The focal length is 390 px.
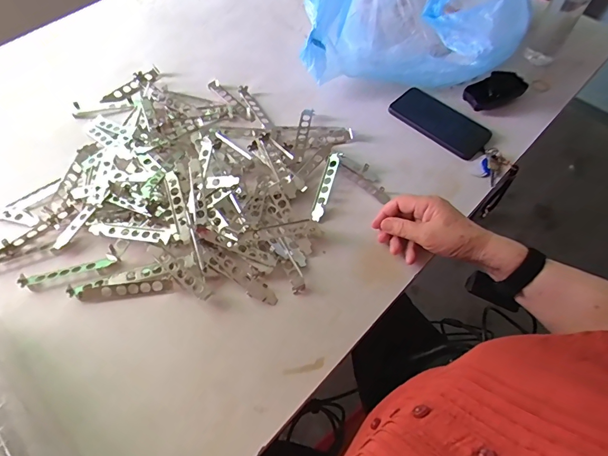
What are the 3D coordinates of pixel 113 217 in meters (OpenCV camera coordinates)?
(-0.278, -0.016, 0.564)

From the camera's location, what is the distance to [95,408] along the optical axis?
17.33 inches

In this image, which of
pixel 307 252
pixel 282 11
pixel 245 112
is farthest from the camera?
pixel 282 11

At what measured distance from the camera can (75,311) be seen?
1.639 ft

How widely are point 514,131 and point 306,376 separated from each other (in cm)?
51.1

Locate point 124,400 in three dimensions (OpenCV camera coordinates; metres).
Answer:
(-0.207, 0.199, 0.446)

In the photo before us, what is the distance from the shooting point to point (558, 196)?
128.1 cm

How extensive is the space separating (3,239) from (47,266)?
0.220ft

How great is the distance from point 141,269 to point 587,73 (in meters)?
0.813

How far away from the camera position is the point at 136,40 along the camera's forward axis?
802 millimetres

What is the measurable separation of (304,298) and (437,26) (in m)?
0.451

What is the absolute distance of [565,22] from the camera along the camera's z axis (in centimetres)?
66.4

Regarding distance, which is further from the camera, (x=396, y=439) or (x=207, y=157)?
(x=207, y=157)

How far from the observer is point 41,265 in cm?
53.3

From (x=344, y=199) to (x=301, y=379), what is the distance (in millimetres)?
261

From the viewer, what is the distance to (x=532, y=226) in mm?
1347

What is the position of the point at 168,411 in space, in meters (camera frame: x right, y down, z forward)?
(-0.155, 0.209, 0.441)

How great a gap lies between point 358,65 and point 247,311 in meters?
0.474

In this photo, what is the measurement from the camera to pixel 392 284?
0.510 m

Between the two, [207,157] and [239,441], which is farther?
[207,157]

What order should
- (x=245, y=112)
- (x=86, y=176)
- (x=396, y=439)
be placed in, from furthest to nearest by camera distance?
(x=245, y=112), (x=86, y=176), (x=396, y=439)

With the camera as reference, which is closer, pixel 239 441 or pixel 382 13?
pixel 239 441

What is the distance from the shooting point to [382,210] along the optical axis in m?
0.518
